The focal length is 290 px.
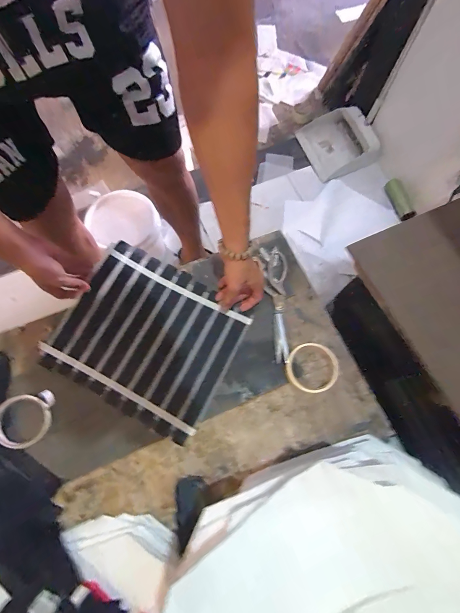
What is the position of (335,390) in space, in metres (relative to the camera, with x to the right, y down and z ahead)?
(0.196, 0.154, 0.543)

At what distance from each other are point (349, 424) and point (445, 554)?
0.241 m

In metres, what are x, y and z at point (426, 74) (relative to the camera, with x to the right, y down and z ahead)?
(0.629, -0.745, 0.941)

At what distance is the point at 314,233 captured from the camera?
1057 millimetres

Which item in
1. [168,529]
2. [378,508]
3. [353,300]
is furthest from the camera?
[353,300]

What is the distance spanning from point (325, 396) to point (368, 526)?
0.226m

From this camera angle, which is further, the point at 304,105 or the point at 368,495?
the point at 304,105

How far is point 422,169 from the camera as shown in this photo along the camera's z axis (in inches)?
40.34

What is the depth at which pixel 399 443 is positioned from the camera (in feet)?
1.661

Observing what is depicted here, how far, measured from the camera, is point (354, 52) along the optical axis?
108.5 cm

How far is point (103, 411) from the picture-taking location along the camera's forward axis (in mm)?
538

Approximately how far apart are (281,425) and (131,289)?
389 millimetres

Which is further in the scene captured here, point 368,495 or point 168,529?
point 168,529

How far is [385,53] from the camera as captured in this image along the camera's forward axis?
3.078ft

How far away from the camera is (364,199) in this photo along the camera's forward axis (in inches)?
42.90

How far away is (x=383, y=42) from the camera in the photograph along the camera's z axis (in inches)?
36.94

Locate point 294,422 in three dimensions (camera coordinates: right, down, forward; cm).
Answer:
(11.7, 21.0, 53.0)

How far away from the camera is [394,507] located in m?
0.327

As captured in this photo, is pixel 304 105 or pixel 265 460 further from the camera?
pixel 304 105

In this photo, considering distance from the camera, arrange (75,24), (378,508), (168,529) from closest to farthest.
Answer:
1. (378,508)
2. (75,24)
3. (168,529)

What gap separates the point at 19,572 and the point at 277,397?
469 millimetres

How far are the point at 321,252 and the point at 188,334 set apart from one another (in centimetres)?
64.3

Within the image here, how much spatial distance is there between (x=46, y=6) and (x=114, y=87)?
113 millimetres
